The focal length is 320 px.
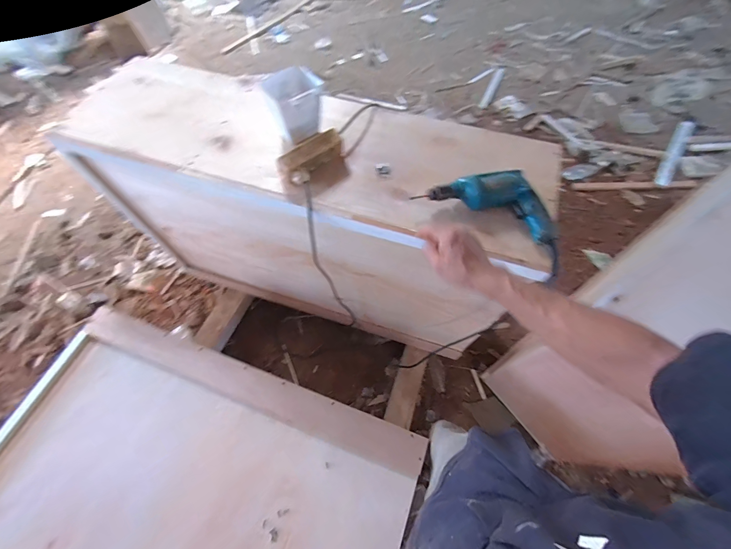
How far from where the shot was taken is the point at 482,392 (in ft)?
4.171

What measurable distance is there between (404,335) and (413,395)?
241 mm

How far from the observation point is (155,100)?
836mm

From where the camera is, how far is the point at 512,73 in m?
2.284

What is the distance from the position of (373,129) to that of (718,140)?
7.416 ft

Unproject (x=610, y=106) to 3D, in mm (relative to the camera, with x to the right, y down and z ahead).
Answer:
(1595, -1090, 2073)

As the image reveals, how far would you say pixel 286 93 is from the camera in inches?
30.36

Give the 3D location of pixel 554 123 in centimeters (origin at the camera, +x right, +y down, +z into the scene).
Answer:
(113.5, -90.2, 191.2)

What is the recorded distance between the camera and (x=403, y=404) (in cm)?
122.0

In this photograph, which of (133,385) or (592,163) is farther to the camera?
(592,163)

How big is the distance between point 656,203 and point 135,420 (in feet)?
7.792

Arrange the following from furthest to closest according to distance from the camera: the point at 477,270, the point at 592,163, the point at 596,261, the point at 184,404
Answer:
the point at 592,163 → the point at 596,261 → the point at 184,404 → the point at 477,270

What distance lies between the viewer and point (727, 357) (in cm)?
29.3

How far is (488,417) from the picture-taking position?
1.234 m

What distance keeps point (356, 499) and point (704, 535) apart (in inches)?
28.90

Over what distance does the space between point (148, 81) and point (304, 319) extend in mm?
967

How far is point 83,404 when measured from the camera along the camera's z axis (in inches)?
33.96

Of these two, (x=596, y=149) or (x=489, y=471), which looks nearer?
(x=489, y=471)

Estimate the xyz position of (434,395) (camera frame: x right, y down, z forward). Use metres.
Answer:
(0.275, 0.481, 1.273)

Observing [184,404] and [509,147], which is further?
[184,404]

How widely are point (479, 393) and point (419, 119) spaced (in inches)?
40.57

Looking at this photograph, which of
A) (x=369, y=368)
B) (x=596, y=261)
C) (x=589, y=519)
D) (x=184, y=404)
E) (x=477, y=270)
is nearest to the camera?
(x=589, y=519)

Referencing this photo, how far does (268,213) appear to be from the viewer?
0.781m
